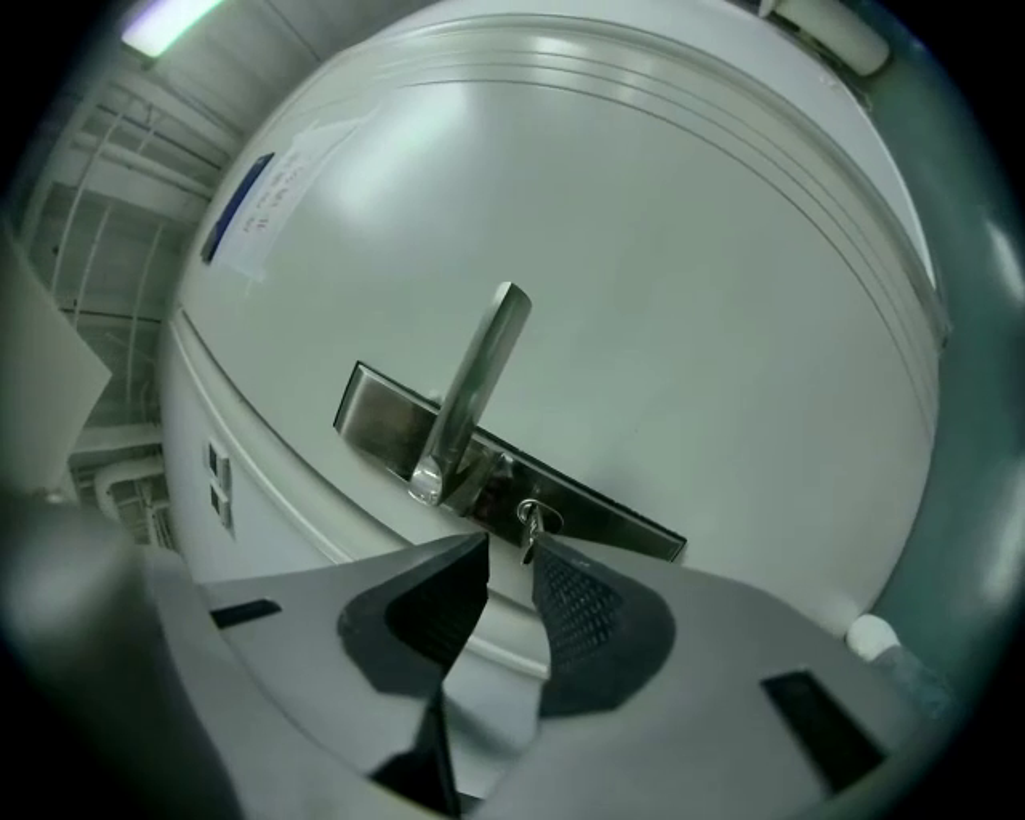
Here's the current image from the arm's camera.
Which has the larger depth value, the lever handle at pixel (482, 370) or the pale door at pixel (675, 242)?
The pale door is further.
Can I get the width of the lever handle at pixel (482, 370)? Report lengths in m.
0.020 metres
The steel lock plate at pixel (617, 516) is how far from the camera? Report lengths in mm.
Somewhere near 168 millimetres.
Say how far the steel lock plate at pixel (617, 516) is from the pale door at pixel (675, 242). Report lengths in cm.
Looks like 23.5 centimetres.
